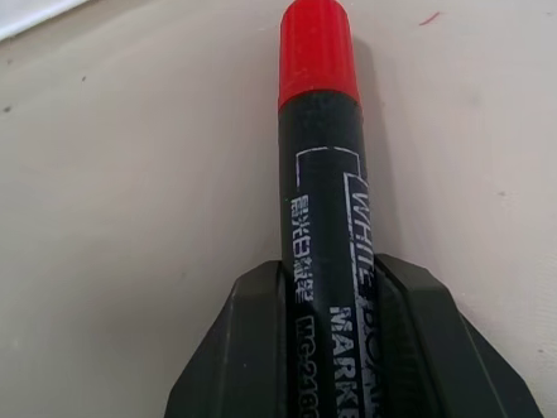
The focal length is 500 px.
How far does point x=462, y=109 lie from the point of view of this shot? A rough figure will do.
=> 12 cm
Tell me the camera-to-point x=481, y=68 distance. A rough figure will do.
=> 12 cm
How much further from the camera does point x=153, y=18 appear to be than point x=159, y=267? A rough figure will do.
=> 3 cm
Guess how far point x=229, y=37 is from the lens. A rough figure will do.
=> 13 cm
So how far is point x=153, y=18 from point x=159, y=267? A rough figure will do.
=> 7 cm
